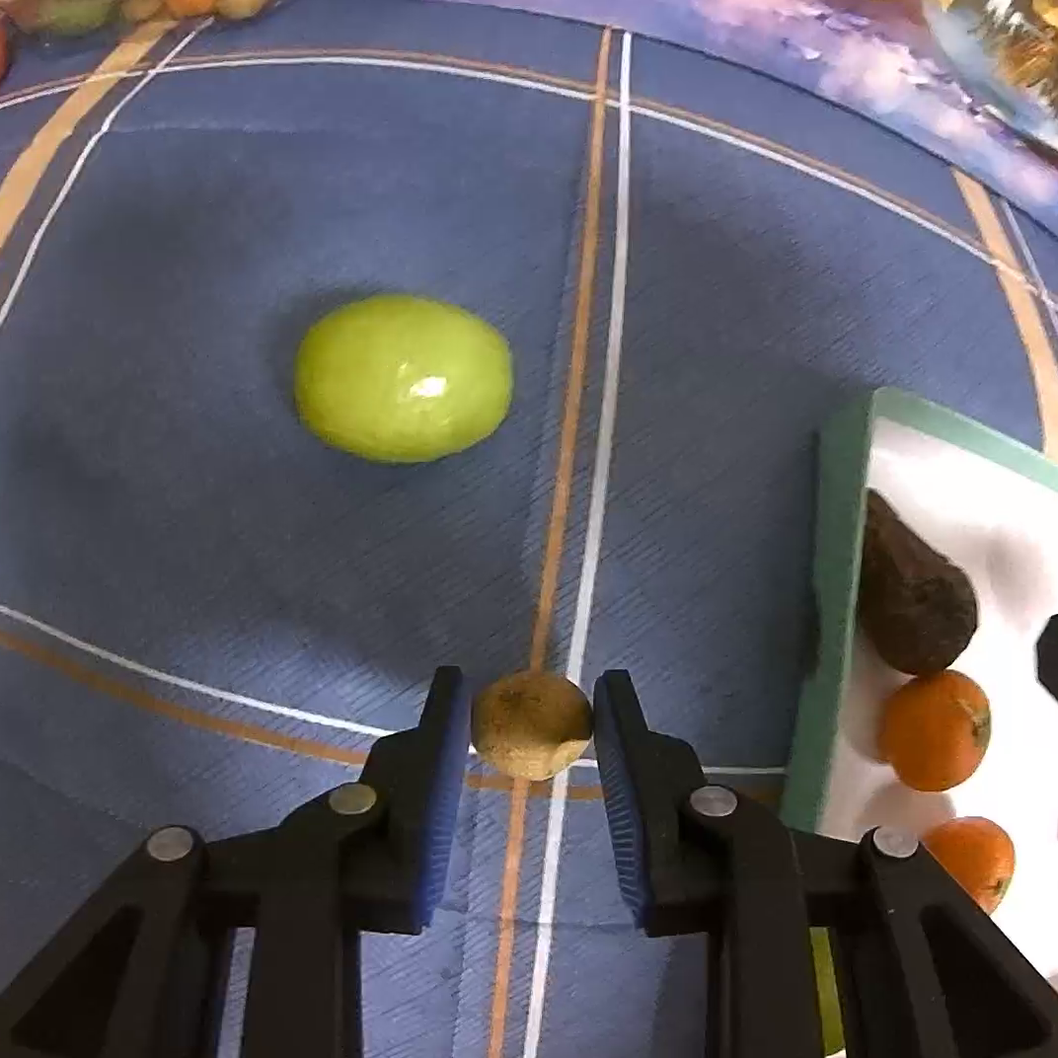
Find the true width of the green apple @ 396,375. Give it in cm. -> Best guess: 4.8 centimeters.
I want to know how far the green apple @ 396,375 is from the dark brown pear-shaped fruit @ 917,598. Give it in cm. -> The distance is about 13.8 centimeters.
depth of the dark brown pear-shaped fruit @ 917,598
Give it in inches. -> 5.2 inches, roughly.
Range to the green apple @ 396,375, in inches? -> Roughly 4.8 inches from the viewpoint.
